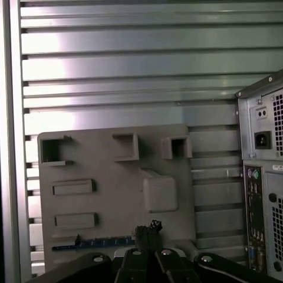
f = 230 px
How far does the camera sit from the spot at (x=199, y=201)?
0.349 m.
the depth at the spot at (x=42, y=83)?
0.338 m.
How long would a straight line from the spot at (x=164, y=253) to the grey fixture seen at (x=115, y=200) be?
0.221 m.
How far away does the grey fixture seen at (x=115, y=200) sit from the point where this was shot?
0.331 m.
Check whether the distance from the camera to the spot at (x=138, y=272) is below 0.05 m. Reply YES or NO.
NO.
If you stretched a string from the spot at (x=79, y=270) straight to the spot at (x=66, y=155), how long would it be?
0.246 m.
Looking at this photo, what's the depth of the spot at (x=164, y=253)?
0.117 m.
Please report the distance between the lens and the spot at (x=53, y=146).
0.326 m.
